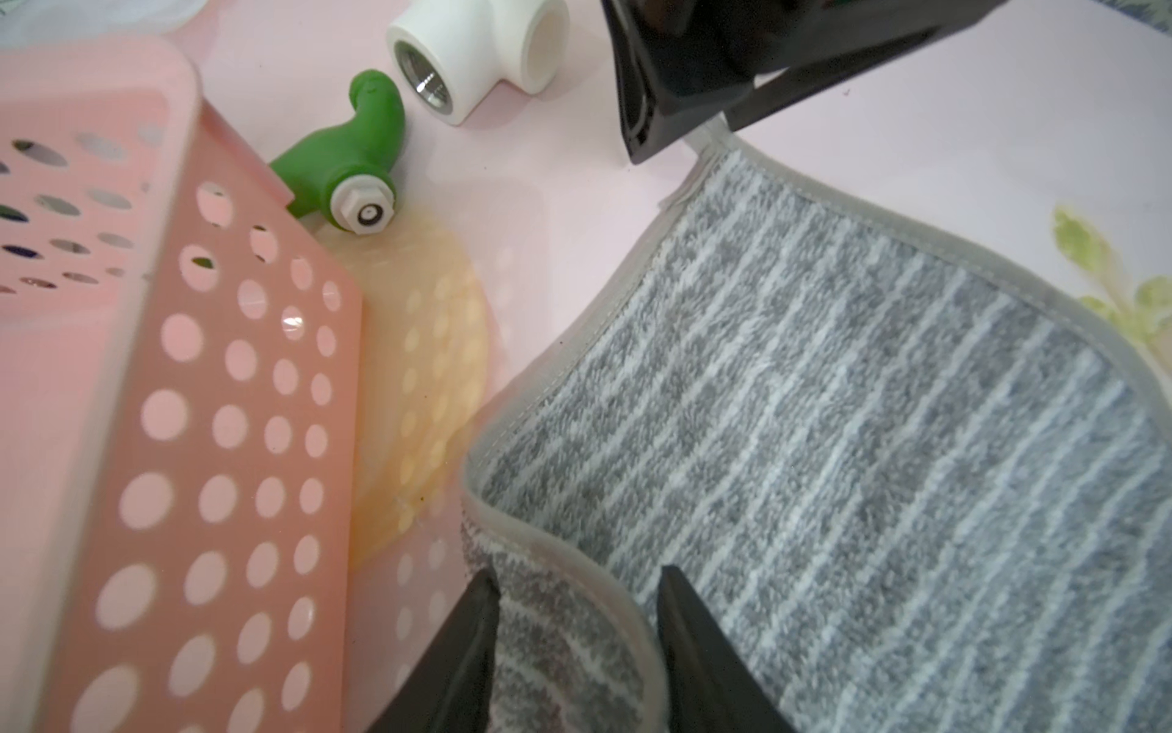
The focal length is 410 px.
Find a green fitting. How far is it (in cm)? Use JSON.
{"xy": [336, 169], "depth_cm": 14.6}
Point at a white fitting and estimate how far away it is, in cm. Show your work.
Position in the image: (461, 44)
Opposite edges: (395, 62), (561, 62)
Apparent size = 561 - 395 = 166 px
Real size ≈ 6.8 cm
Distance = focal length × real size / apparent size = 410 × 6.8 / 166 = 16.8 cm
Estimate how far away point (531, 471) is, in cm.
13.7
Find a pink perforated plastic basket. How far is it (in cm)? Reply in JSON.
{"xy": [180, 311], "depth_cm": 8.0}
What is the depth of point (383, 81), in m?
0.166
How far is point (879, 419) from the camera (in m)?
0.131
